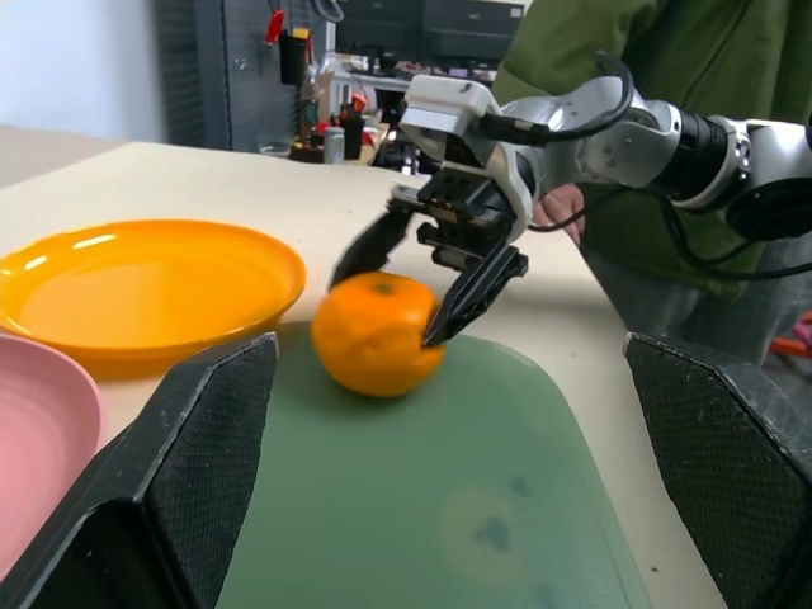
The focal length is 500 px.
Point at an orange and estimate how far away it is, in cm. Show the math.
Pixel: (371, 322)
Endpoints: (366, 274), (388, 395)
Apparent size = √((388 − 366)² + (395 − 274)²) = 123 px
Physical size ≈ 6.8 cm
Distance from the camera = focal length × physical size ÷ apparent size = 500 × 6.8 ÷ 123 = 27.6 cm
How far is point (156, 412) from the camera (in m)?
0.066
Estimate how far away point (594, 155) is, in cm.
33.7
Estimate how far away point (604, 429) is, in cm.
27.6
